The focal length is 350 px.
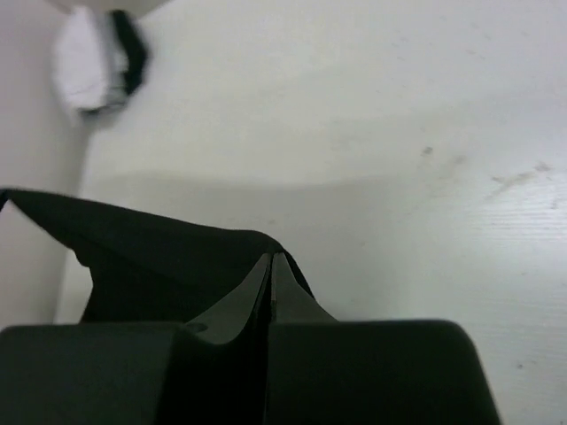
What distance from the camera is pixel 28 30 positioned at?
2.477 ft

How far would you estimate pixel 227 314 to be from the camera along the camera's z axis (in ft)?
0.276

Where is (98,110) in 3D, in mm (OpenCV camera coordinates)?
(-412, -233, 763)

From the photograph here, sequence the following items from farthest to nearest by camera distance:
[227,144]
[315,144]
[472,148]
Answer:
[227,144] > [315,144] > [472,148]

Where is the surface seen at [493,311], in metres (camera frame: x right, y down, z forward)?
(0.176, 0.081, 0.291)

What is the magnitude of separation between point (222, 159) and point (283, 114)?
0.114 meters

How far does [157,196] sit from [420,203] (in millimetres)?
426

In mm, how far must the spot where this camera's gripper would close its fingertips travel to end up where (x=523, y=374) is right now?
253

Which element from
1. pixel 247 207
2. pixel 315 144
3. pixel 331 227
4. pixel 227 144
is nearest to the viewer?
pixel 331 227

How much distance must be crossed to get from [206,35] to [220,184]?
28.7 centimetres

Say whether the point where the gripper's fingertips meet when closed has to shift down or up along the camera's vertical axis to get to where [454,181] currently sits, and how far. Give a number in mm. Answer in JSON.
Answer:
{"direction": "up", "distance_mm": 51}

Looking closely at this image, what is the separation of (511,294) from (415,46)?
27.1 centimetres

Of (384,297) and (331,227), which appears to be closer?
(384,297)

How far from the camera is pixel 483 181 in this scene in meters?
0.315

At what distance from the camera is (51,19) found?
2.610ft

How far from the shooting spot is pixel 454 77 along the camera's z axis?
34.9 cm

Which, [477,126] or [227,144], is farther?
[227,144]

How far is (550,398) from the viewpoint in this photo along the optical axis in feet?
0.855

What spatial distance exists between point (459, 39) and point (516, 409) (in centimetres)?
34.3

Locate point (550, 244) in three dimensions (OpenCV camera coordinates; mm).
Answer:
(215, 24, 279)

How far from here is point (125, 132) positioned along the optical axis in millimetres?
689

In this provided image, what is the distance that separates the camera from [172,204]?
0.559 m

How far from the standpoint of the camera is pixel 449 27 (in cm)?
36.2

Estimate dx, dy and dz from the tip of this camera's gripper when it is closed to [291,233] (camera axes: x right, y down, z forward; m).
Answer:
(0.012, 0.002, 0.272)

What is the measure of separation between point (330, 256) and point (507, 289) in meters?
0.167

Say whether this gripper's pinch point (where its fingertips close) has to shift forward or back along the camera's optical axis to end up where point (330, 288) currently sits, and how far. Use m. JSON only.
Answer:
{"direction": "forward", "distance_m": 0.230}

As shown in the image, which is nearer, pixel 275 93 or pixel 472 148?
pixel 472 148
